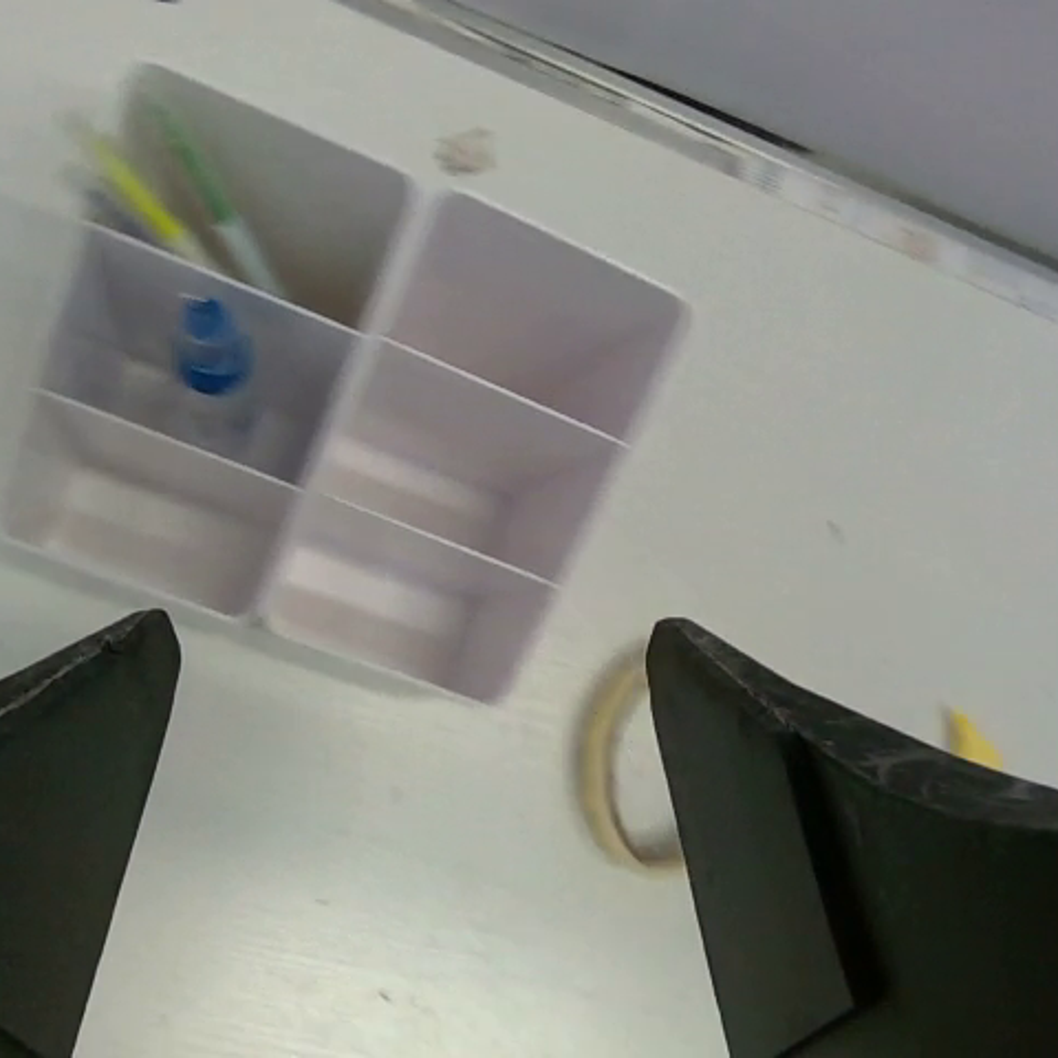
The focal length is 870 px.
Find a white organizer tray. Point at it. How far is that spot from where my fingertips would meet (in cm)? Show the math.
Where the fingertips would meet: pixel (408, 634), depth ~ 14.9 cm
White organizer tray: pixel (435, 486), depth ~ 39.1 cm
Ahead = object depth - fingertip depth = 39.1 - 14.9 = 24.2 cm
Right of the fingertips ~ 0.3 cm
Down from the fingertips ~ -4.0 cm
Straight-line distance = sqrt(ahead**2 + right**2 + down**2) = sqrt(24.2**2 + 0.3**2 + (-4.0)**2) = 24.5 cm
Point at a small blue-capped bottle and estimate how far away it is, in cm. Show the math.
Pixel: (214, 351)
Opposite edges: (180, 377), (252, 375)
Apparent size = sqrt((252 - 180)**2 + (377 - 375)**2) = 72 px
Real size ~ 2.3 cm
Depth = focal length * real size / apparent size = 870 * 2.3 / 72 = 27.8 cm
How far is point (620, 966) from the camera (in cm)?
38.5
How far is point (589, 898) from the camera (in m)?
0.387
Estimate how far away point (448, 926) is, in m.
0.371
